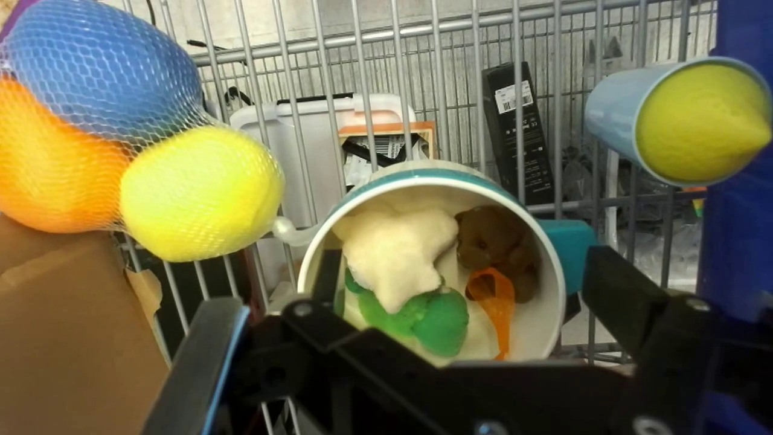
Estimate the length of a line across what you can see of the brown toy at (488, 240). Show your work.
Physical size ≈ 5.0 cm
Endpoints: (456, 220), (539, 271)
Size in the image = √((539 - 456)² + (271 - 220)²) = 97 px
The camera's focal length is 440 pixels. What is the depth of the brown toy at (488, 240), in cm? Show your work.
Distance = focal length · physical size / size in the image = 440 · 5.0 / 97 = 22.7 cm
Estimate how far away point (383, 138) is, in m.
0.615
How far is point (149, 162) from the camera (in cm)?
21.1
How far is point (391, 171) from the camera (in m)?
0.220
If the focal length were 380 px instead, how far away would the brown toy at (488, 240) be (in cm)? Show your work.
Distance = focal length · physical size / size in the image = 380 · 5.0 / 97 = 19.6 cm
